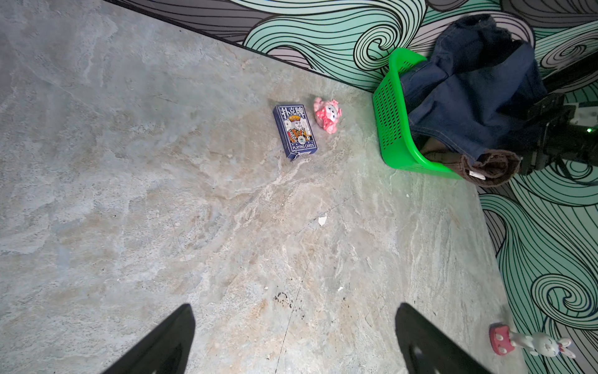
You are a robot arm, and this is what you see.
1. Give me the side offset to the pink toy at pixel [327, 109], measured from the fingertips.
Seen from the wrist camera, the pink toy at pixel [327, 109] is offset from the fingertips by 0.067 meters to the right.
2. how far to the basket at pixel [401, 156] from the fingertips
The straight-line distance between the gripper tips and the basket at pixel [401, 156] is 0.424 meters.
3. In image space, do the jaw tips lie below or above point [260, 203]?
In the picture, the jaw tips are below point [260, 203].
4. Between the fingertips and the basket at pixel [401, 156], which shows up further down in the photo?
The fingertips are further down in the photo.
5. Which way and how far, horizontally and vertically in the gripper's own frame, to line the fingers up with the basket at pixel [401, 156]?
To line the gripper up with the basket at pixel [401, 156] in its own frame, it should move 0.228 meters to the right and 0.045 meters down.
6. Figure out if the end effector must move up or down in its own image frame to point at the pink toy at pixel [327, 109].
In this camera frame, the fingers aim at the pink toy at pixel [327, 109] once they move up.
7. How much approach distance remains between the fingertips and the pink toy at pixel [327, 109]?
In the gripper's forward direction, the gap from the tips to the pink toy at pixel [327, 109] measures 0.356 meters.
